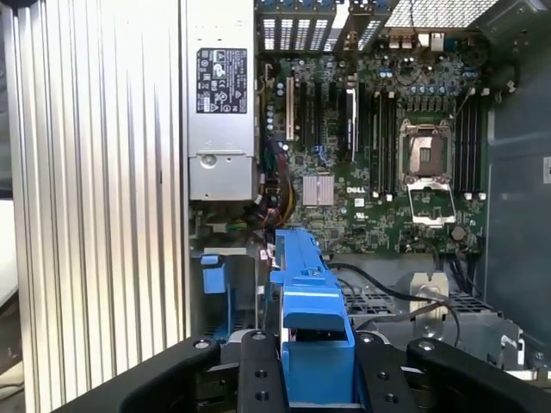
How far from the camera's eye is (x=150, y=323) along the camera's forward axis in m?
0.54

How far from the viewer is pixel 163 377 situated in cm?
9.2

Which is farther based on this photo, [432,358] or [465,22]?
[465,22]

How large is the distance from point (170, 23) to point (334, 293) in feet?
1.73

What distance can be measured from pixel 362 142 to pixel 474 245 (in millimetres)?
232

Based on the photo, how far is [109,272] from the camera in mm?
535

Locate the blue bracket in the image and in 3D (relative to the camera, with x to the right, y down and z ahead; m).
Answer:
(306, 297), at (0.010, 0.028, 0.113)

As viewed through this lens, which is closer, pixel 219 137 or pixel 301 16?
pixel 219 137

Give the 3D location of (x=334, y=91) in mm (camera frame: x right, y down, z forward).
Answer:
(85, -172, 488)

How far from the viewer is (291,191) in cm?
43.1

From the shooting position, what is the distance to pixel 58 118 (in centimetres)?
52.1

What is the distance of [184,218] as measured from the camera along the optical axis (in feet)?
1.14

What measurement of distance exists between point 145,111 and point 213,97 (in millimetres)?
229

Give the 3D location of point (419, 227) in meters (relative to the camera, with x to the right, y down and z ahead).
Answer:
(0.214, 0.024, 0.504)

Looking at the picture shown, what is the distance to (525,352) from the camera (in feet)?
1.35

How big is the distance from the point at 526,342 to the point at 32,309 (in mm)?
705

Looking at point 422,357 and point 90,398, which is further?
point 422,357

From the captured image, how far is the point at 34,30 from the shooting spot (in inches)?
19.81
